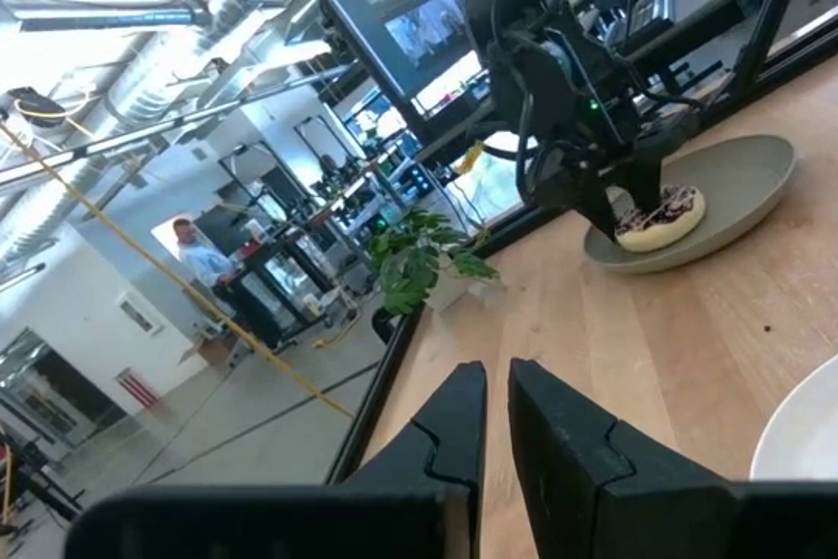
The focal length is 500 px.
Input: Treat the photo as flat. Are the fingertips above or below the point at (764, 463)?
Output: In the photo, the fingertips are above the point at (764, 463).
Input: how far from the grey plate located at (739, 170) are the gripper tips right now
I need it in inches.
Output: 17.7 inches away.
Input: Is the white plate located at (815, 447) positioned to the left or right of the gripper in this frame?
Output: Right, as far as I can tell.
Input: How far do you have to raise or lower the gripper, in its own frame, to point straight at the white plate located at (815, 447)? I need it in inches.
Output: The gripper should go 3.6 inches down.
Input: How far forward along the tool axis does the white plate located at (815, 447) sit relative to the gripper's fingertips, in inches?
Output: 3.6 inches forward.
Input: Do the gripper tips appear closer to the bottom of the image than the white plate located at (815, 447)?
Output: No.
